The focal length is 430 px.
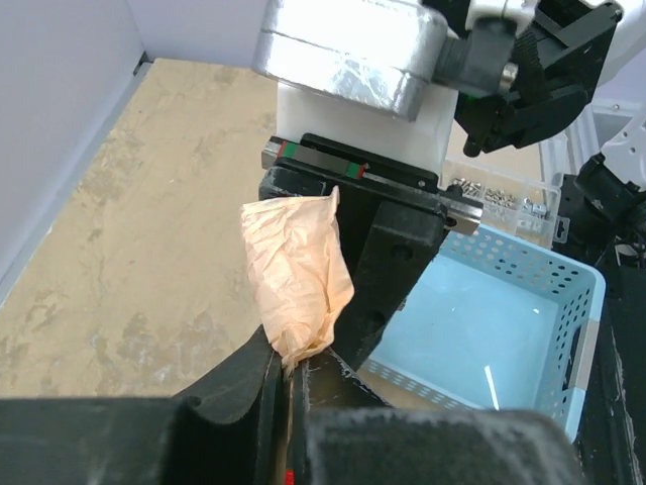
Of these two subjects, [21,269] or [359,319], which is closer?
[359,319]

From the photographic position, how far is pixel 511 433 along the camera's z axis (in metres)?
0.032

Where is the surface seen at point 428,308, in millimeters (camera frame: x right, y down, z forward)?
(134, 84, 551)

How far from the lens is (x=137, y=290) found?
1.851ft

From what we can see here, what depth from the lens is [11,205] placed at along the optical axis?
1.915 feet

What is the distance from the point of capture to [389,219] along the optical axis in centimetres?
14.0

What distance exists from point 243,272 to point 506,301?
13.52 inches

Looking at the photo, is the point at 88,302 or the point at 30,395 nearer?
the point at 30,395

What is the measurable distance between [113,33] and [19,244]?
395mm

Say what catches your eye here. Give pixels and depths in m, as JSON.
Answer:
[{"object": "bag", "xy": [297, 273], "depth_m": 0.105}]

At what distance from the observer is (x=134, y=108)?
2.465 ft

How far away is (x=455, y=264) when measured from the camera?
58.5 centimetres

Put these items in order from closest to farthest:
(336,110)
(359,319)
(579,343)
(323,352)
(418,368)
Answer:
1. (323,352)
2. (336,110)
3. (359,319)
4. (579,343)
5. (418,368)

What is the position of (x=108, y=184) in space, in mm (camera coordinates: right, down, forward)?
(-330, -89, 660)

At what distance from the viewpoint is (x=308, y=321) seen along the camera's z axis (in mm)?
101

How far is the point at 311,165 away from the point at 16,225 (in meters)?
0.621

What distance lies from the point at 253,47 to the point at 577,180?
58.5 centimetres

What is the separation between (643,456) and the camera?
0.454 meters
